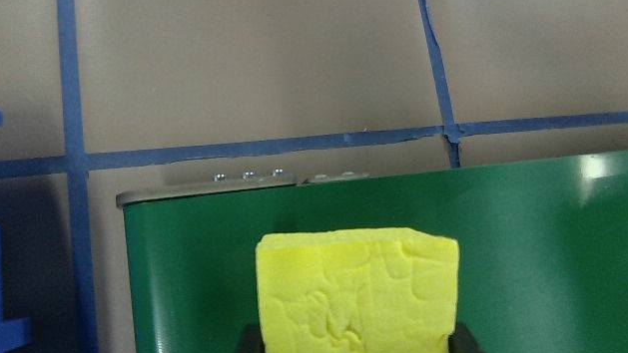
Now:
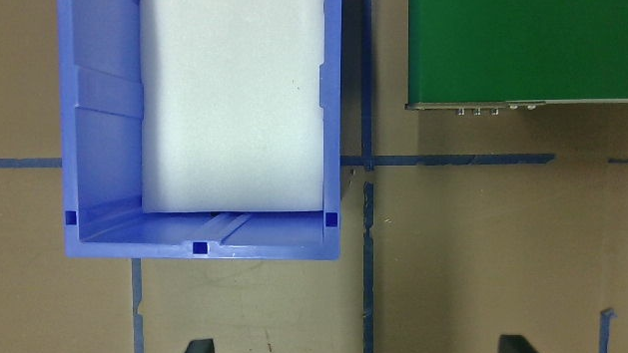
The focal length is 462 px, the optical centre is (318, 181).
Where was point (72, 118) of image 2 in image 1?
out of view
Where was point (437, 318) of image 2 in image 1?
out of view
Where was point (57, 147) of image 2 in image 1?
out of view
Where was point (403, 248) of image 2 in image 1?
out of view
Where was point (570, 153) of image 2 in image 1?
out of view
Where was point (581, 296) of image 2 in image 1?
out of view
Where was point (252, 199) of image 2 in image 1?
out of view
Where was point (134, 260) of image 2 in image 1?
out of view
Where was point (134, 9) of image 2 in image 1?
out of view
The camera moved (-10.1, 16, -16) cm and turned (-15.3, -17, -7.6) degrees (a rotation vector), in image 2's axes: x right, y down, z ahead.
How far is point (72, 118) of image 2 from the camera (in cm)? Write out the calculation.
Same point in image 1: out of view, so can't triangulate
Depth ≈ 33.1 cm
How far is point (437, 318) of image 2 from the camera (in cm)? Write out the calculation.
Same point in image 1: out of view, so can't triangulate
Depth ≈ 46.7 cm
